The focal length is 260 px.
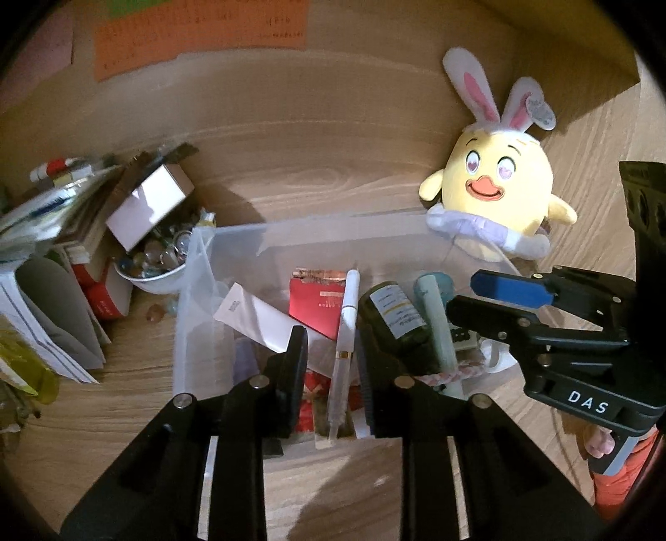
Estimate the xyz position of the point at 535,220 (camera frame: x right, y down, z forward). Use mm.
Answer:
(236, -57, 224)

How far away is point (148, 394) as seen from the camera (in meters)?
0.145

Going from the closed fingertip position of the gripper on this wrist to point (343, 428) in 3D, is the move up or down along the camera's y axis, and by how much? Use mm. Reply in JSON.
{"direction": "down", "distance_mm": 54}

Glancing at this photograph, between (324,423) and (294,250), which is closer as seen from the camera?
(324,423)

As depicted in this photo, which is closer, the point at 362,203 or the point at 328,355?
the point at 328,355

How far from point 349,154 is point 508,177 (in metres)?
0.186

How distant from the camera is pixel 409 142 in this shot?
0.949ft

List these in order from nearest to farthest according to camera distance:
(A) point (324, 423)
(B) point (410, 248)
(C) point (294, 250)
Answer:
(A) point (324, 423) < (C) point (294, 250) < (B) point (410, 248)

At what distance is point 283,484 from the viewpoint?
12.0 centimetres

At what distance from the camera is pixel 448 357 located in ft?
0.538

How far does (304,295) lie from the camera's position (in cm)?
19.8

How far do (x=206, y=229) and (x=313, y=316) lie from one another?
10.3 cm

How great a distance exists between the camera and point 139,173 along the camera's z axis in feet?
0.477

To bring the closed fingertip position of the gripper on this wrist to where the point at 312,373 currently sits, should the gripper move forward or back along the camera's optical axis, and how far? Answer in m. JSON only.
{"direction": "forward", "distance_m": 0.033}

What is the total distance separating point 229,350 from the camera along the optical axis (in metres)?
0.169

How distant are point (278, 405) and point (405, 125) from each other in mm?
315

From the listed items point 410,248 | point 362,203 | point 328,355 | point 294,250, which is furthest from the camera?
point 362,203

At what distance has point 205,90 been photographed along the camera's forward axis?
17.0 cm

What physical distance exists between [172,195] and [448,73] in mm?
328

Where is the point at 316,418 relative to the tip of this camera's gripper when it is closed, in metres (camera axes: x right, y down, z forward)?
(-0.010, 0.055, 0.005)

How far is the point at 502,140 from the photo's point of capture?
21.6cm

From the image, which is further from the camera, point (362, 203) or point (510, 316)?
point (362, 203)

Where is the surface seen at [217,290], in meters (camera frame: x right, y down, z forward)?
(-0.097, 0.018, 0.200)

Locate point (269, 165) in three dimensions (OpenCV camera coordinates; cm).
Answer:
(-6.8, -11.1, 25.0)

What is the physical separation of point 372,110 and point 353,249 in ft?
0.534

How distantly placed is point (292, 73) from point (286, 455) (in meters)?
0.316

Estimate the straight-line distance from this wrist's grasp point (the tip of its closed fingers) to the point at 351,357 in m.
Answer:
0.033
